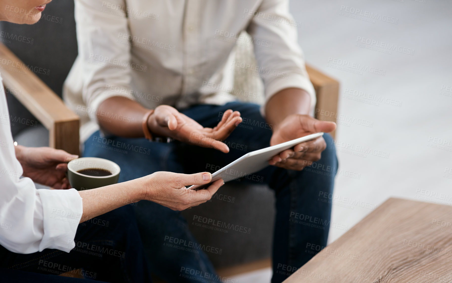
> The coffee cup at (x=92, y=173) is how far from the camera?
42.4 in
> Could you estimate how far point (x=240, y=183) is from the camera?
54.8 in
> which is nearer, the leather bracelet at (x=145, y=125) or the digital tablet at (x=253, y=162)
the digital tablet
